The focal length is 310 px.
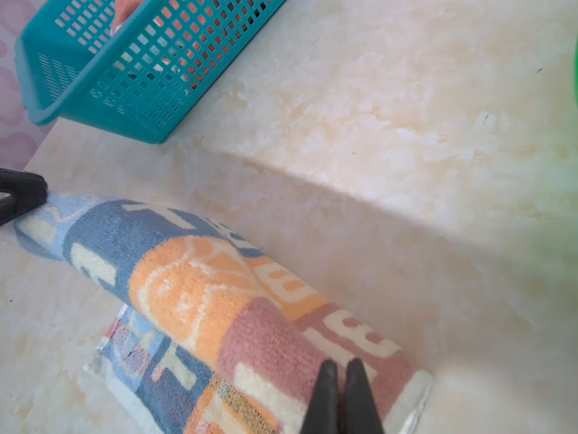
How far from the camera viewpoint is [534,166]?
170mm

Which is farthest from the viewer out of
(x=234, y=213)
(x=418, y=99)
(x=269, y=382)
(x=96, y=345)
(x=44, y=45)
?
(x=44, y=45)

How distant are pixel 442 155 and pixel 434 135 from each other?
0.058 feet

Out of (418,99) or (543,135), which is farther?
(418,99)

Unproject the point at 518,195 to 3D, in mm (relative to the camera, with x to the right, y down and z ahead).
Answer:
(143, -12, 170)

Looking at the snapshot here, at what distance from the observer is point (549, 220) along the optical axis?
157mm

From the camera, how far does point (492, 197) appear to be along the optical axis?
0.178 m

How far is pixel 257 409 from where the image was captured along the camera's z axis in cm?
21.2

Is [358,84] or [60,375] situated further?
[60,375]

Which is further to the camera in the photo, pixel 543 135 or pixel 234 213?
pixel 234 213

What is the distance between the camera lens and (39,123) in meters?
0.299

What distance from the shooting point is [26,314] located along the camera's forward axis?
1.351 ft

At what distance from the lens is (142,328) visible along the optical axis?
29.3 centimetres

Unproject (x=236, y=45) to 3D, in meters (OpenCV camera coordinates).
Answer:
(-0.058, -0.187, 0.363)

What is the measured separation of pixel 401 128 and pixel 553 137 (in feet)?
0.331

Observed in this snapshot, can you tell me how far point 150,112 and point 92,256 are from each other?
0.221 metres

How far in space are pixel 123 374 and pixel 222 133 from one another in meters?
0.223

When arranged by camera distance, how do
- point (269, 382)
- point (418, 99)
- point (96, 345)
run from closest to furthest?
point (269, 382)
point (418, 99)
point (96, 345)

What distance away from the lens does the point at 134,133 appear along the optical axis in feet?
1.190

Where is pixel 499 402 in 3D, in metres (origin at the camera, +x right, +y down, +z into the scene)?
(0.110, 0.090, 0.148)

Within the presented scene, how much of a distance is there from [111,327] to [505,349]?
1.070 feet

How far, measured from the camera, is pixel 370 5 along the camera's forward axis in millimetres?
291

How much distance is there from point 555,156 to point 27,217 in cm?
32.9
